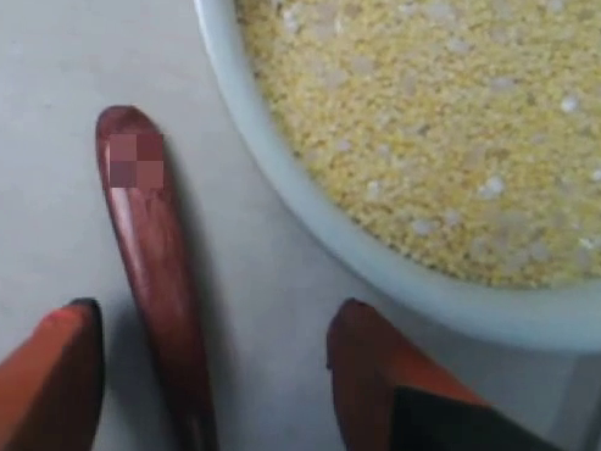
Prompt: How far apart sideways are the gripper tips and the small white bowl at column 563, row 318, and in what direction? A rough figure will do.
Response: 5 cm to the right

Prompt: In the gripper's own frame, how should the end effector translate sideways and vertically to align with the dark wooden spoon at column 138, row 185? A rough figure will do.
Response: 2 cm to the left; 3 cm up

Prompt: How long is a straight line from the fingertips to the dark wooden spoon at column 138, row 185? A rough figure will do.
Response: Approximately 4 cm

